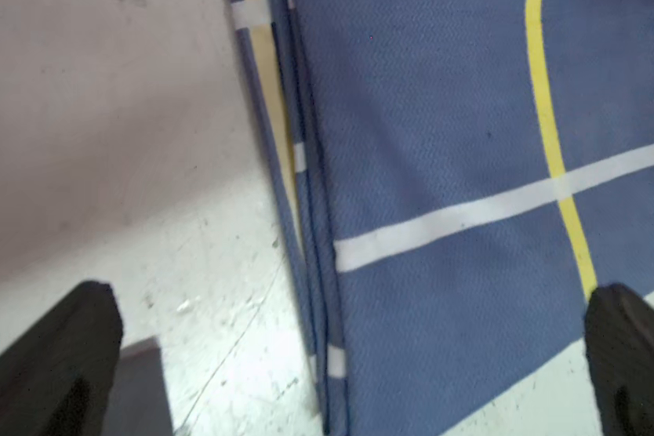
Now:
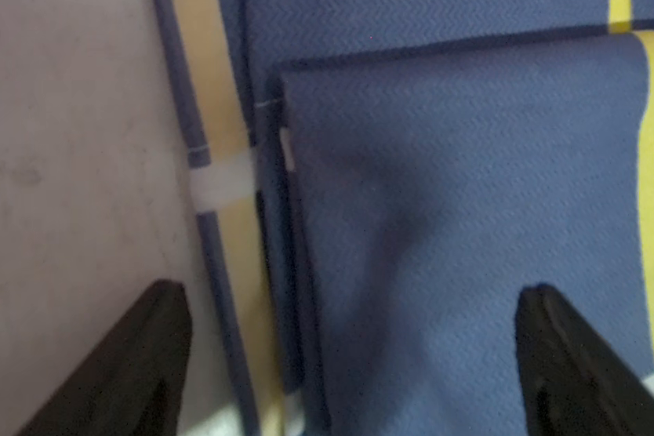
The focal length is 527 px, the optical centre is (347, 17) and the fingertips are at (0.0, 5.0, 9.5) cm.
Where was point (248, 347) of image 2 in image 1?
[271, 115]
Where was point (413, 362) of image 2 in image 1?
[376, 136]
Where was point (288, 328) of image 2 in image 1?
[295, 104]
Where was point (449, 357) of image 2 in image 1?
[399, 139]
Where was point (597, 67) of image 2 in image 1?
out of view
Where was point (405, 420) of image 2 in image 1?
[371, 168]
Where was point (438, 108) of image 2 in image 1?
out of view
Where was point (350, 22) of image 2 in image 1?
out of view
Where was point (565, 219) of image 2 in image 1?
[475, 63]
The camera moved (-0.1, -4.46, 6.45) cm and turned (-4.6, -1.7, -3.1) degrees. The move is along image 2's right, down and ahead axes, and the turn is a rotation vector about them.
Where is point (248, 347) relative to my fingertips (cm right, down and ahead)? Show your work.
Match in image 1: (271, 115)
Lens distortion: small
With the camera's turn undone = (271, 115) rotated by (4.6, 1.7, 3.1) degrees = (284, 68)
Shift in y = 68 - 347 = -279 px
Pixels from centre = 68 - 17 = 51 px
Depth = (focal length * move down - pixels from centre * move ahead) / shift = (527 * (-4.46) - 51 * 6.45) / (-279) = (-2350.42 - 328.95) / (-279) = -2679.37 / (-279) = 9.6 cm
Right of the camera ~ -1.8 cm
Down from the camera ~ 5.6 cm
Offset = (right, down, depth) - fingertips = (-1.8, 5.6, 9.6) - (0.0, 5.0, 9.5) = (-1.8, 0.6, 0.1) cm
Would closing now pinch that exact spot? yes
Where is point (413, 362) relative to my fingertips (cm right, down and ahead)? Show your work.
Match in image 1: (376, 136)
Lens distortion: small
With the camera's turn undone = (376, 136) rotated by (4.6, 1.7, 3.1) degrees = (386, 94)
Shift in y = 94 - 362 = -268 px
Pixels from centre = 94 - 17 = 77 px
Depth = (focal length * move down - pixels from centre * move ahead) / shift = (527 * (-4.46) - 77 * 6.45) / (-268) = (-2350.42 - 496.65) / (-268) = -2847.07 / (-268) = 10.6 cm
Right of the camera ~ 1.3 cm
Down from the camera ~ 6.5 cm
Offset = (right, down, depth) - fingertips = (1.3, 6.5, 10.6) - (0.0, 5.0, 9.5) = (1.3, 1.5, 1.1) cm
Would closing now pinch that exact spot? maybe
